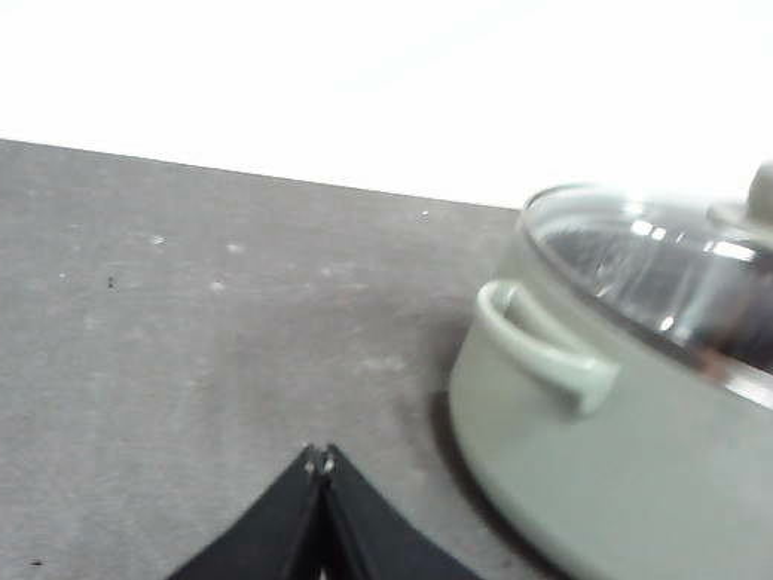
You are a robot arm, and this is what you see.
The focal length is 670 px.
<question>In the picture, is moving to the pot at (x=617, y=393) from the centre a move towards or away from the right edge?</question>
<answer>towards</answer>
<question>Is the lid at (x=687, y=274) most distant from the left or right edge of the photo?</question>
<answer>left</answer>
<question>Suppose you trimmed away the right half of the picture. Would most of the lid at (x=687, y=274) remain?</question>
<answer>no</answer>
